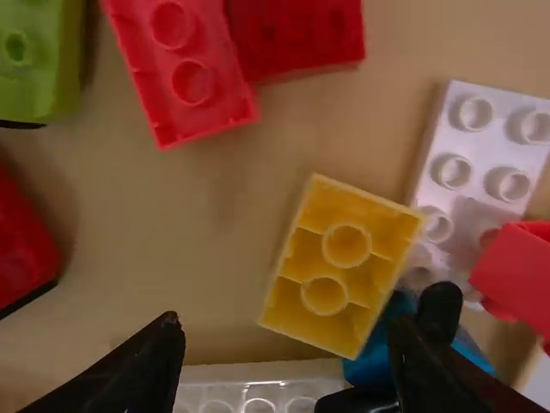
Prompt: With a horizontal ruler's zero at the left edge of the photo, which has the smaller reading, the yellow brick at [345, 246] or the white brick at [473, 154]? Return JSON.
Response: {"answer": "the yellow brick"}

Prompt: If I push the white brick at [473, 154] from its left side, will it move away from the centre or toward the centre of the photo? Return JSON.
Response: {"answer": "away from the centre"}

Prompt: Printing this photo line by line beginning at the top, would the yellow brick at [345, 246] start printing earlier than the white brick at [473, 154]? Return JSON.
Response: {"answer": "no"}

Prompt: Rotating the picture 90 degrees counterclockwise, which would sit farther left, the white brick at [473, 154] or the yellow brick at [345, 246]? Return JSON.
Response: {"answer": "the white brick"}

